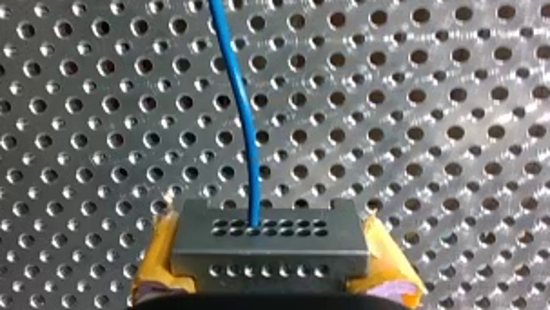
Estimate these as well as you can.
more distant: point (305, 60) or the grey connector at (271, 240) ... Point (305, 60)
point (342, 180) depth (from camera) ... 29.6 cm
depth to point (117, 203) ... 30.7 cm
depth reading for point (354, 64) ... 27.8 cm
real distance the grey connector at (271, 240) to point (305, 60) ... 16.9 cm
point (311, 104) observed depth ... 28.5 cm
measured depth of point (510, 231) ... 29.9 cm
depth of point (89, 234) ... 31.4 cm
